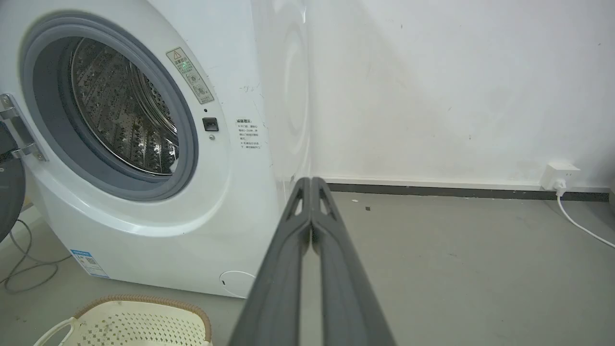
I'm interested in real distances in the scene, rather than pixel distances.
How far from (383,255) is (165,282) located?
0.624 meters

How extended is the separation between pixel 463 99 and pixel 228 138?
0.766 meters

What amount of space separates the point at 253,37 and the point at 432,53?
2.106ft

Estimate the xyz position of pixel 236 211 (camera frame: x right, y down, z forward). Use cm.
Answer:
(-12.9, 7.5, 43.8)

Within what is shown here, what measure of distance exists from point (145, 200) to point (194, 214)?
0.112 metres

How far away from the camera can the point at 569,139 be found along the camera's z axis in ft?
2.525

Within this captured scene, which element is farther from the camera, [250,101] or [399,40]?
[399,40]

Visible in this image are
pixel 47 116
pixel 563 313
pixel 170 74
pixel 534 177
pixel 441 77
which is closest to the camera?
pixel 170 74

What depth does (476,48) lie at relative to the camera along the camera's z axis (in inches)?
26.81

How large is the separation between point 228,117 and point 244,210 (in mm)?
176

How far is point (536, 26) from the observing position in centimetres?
62.9

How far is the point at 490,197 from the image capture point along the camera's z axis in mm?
911

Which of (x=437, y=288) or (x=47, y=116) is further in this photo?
(x=437, y=288)

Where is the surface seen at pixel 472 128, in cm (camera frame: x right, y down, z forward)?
(57.5, -14.8, 79.9)

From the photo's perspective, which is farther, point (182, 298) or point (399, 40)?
point (399, 40)

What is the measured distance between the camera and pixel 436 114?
0.794 meters

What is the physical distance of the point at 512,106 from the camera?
74.7cm

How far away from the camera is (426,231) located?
798 millimetres

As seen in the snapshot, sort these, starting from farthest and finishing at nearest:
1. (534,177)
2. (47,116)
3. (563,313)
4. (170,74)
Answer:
(534,177)
(563,313)
(47,116)
(170,74)

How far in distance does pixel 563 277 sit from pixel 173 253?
103.2 centimetres

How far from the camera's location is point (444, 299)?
1.957ft

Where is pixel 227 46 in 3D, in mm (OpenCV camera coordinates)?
(-99, -158, 297)

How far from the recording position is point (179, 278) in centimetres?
59.3
